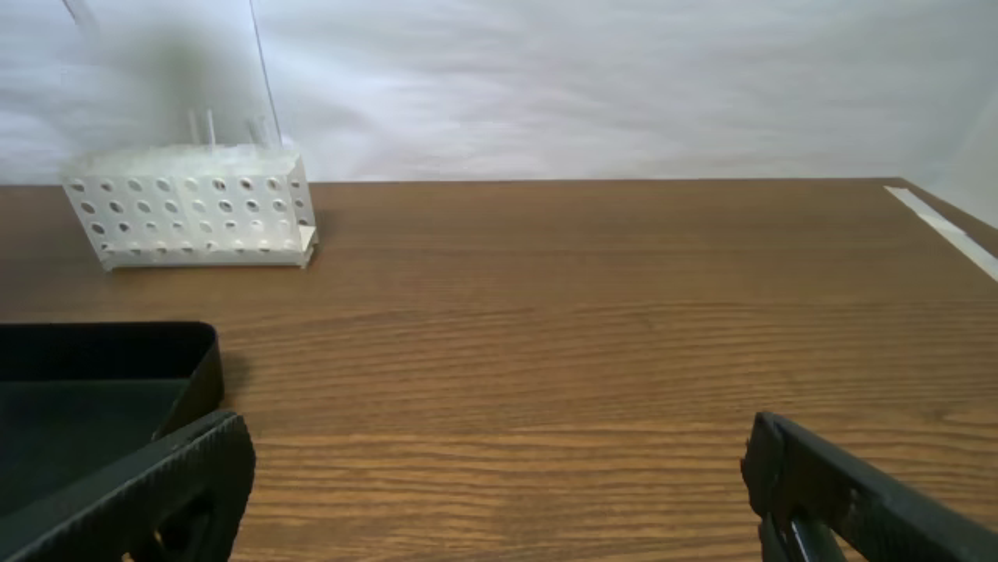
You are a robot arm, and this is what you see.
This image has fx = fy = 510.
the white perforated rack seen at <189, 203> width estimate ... 10.2 cm
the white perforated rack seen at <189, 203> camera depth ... 41.8 cm
